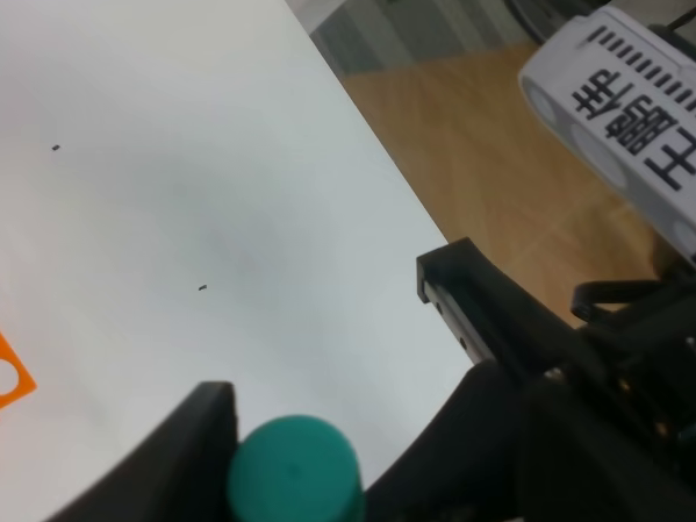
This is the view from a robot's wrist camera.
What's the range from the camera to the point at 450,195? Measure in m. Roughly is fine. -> 2.35m
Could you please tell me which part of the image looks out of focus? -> The round teal object and the dark parts beside it at the bottom are blurry, while the white surface behind them looks sharper.
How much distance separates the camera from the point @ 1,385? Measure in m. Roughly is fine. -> 0.30m
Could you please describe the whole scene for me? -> A plain white surface with two small dark marks fills much of the view, and part of an orange piece with a round opening shows at the left edge. Dark gripper parts and a round teal object are in the foreground at the bottom. At the upper right, a pale device with slots and large dark characters is seen above a brown floor.
